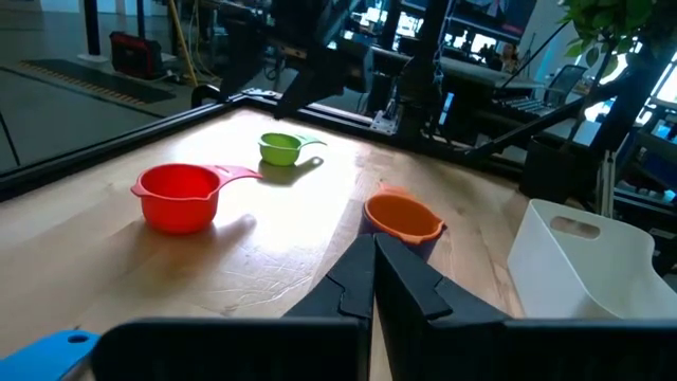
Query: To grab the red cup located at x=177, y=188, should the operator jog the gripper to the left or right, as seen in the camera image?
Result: left
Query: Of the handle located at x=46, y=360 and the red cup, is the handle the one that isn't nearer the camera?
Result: no
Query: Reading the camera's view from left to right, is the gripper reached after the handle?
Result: yes
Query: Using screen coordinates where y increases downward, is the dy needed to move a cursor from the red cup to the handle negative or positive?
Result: positive
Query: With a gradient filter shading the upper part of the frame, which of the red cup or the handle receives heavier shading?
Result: the red cup
